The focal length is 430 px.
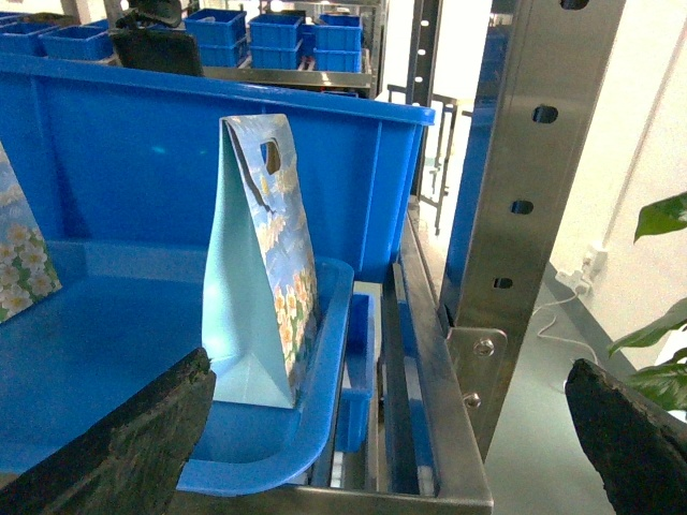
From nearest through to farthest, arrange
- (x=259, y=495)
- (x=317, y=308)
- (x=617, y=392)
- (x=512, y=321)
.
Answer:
(x=617, y=392) → (x=259, y=495) → (x=512, y=321) → (x=317, y=308)

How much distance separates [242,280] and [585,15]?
0.204 meters

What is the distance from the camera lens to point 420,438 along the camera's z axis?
22.7cm

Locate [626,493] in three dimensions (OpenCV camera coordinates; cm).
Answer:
(5.1, 4.2, 8.1)

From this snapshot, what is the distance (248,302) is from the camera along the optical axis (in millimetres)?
230

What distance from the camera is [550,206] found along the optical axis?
236mm

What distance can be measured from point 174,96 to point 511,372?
0.339 meters

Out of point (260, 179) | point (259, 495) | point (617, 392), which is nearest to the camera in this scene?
point (617, 392)

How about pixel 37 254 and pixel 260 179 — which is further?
pixel 37 254

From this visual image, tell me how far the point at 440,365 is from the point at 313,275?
12.1cm

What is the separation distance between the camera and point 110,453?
0.220ft

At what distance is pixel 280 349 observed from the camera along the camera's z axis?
9.29 inches

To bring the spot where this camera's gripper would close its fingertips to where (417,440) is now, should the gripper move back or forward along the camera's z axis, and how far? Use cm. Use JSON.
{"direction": "forward", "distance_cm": 12.9}

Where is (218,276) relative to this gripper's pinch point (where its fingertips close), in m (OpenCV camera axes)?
(-0.076, -0.018, 0.115)

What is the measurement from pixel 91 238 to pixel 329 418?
1.052ft

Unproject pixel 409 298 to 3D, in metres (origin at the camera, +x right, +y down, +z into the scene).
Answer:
(0.045, 0.025, 0.343)

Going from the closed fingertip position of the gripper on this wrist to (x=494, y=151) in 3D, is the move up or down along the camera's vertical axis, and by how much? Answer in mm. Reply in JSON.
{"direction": "up", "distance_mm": 83}

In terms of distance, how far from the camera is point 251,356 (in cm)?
24.5

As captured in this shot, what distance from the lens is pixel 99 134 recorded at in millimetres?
365

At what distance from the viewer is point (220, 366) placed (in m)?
0.240

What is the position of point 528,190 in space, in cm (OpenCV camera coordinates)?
(9.5, -4.2, 23.2)

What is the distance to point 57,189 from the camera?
1.265 ft

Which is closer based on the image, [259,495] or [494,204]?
[259,495]

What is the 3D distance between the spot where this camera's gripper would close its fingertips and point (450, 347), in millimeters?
203

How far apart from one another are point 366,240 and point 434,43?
21.33 inches

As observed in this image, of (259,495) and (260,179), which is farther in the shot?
(260,179)

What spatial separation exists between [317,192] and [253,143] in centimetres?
16.8
